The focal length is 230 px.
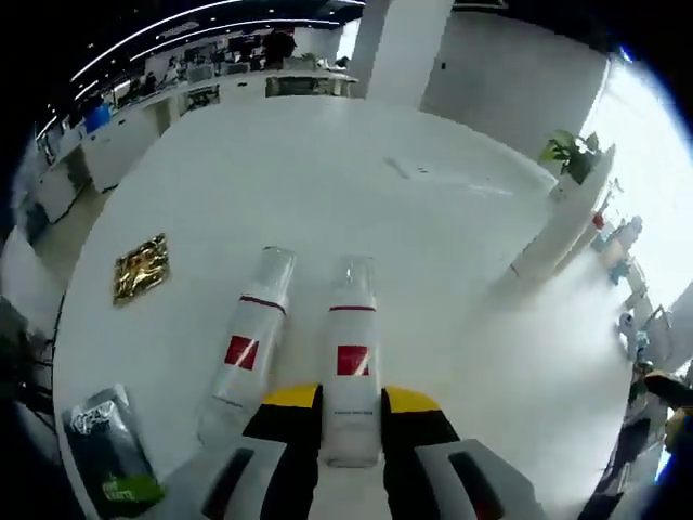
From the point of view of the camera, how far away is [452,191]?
0.995ft

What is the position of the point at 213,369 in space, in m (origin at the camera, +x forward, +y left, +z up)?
(0.120, 0.091, -0.056)

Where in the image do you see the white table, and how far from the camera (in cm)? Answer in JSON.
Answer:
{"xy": [325, 172], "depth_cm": 26.3}

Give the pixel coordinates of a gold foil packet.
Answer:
(141,268)

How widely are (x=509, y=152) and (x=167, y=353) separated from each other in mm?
1206

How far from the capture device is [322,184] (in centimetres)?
24.6

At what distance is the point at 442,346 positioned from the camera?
0.535 feet

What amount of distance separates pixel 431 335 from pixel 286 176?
23.5cm

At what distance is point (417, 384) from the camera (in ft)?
0.471

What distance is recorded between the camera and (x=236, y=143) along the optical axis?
0.290 metres

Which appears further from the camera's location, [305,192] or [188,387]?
[305,192]

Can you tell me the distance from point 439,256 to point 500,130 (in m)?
2.664

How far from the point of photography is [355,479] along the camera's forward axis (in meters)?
0.101

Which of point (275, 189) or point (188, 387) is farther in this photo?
point (275, 189)

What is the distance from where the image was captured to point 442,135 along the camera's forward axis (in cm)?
50.3

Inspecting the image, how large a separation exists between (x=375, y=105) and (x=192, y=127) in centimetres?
55.1

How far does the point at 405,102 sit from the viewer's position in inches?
74.36

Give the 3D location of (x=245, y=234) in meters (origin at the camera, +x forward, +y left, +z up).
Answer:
(0.186, 0.098, 0.044)

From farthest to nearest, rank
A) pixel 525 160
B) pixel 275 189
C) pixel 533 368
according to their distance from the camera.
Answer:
1. pixel 525 160
2. pixel 275 189
3. pixel 533 368
